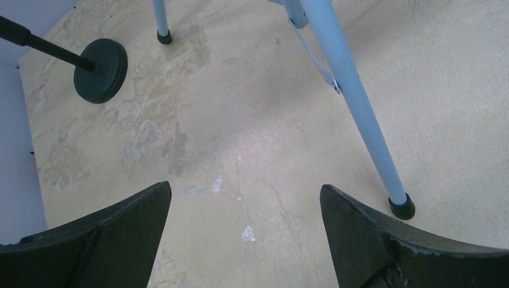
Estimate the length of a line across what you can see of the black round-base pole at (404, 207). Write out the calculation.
Actual span ≈ 2.1 cm
Edges: (391, 210), (414, 205)
Apparent span = √((414 − 391)² + (210 − 205)²) = 24 px
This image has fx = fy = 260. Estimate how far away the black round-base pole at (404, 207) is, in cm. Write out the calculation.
Distance = focal length × actual span / apparent span = 260 × 2.1 / 24 = 22.8 cm
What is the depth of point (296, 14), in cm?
25.2
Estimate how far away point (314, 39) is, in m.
0.30
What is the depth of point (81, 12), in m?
0.48
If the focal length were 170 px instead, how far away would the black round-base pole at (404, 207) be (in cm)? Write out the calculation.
Distance = focal length × actual span / apparent span = 170 × 2.1 / 24 = 14.9 cm
